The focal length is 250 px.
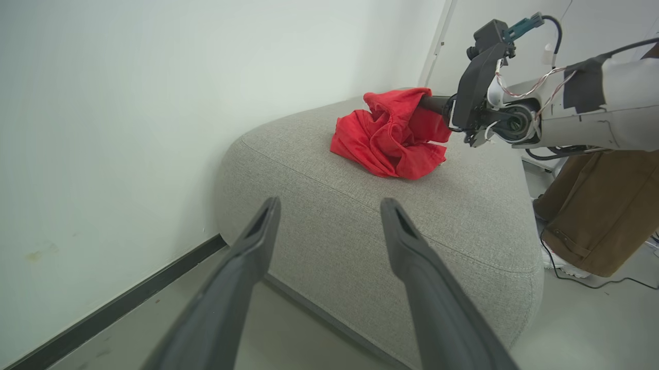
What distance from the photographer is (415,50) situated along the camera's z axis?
108.0cm

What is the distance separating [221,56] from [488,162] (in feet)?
1.764

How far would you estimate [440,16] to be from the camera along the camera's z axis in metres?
1.076

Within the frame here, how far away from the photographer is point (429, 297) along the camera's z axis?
0.077m

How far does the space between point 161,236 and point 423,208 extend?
480 mm

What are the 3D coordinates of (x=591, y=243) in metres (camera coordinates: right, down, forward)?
(0.786, 0.153, 0.711)

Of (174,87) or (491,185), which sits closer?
(174,87)

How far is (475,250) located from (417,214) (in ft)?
0.283

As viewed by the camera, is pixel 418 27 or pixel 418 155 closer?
pixel 418 155

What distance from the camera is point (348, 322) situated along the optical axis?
420mm

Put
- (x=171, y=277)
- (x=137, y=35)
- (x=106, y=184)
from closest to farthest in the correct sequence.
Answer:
1. (x=137, y=35)
2. (x=106, y=184)
3. (x=171, y=277)

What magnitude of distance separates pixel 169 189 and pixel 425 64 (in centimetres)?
121.8

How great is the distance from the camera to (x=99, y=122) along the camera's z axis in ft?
0.996

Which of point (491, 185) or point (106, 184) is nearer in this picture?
point (106, 184)

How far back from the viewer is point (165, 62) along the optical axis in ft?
1.119

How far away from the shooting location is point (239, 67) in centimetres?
45.0

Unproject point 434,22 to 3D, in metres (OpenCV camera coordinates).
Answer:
(0.442, -0.744, 1.046)

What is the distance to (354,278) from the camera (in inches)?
14.77

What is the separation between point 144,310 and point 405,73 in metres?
1.263

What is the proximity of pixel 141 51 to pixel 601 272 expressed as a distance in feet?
4.072

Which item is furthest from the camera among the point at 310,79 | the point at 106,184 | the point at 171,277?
the point at 310,79

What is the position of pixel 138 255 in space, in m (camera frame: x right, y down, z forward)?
(-0.358, 0.114, 0.441)

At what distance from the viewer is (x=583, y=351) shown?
24.01 inches
